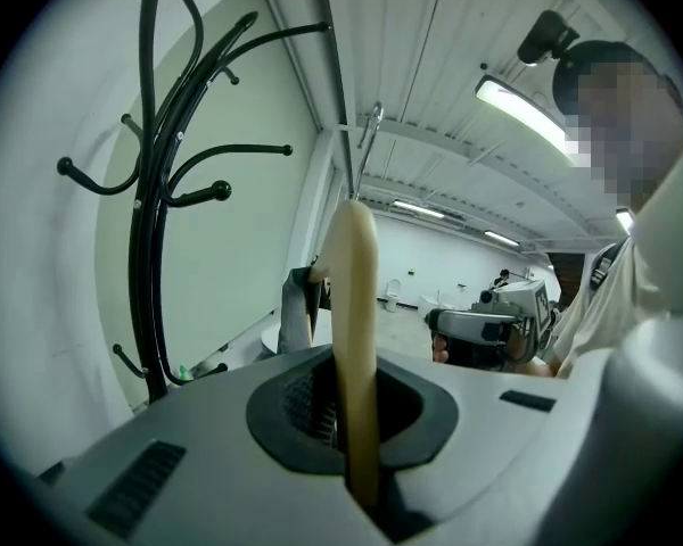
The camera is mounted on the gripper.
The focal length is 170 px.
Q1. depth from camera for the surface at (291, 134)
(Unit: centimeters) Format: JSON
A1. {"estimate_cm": 111}

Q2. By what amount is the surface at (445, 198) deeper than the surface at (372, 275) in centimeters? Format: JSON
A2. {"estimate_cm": 303}

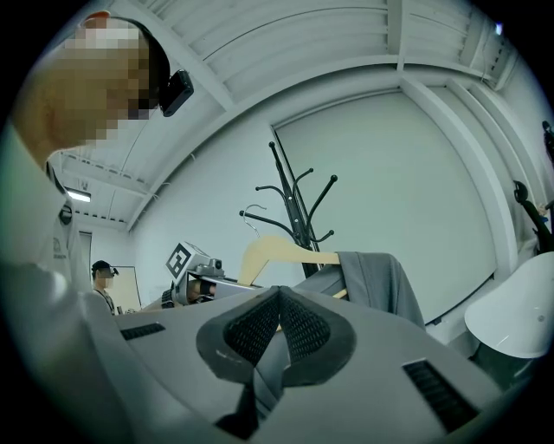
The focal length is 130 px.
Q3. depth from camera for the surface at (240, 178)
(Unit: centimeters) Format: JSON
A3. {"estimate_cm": 102}

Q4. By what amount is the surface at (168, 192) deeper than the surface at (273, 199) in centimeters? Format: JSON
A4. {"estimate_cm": 65}

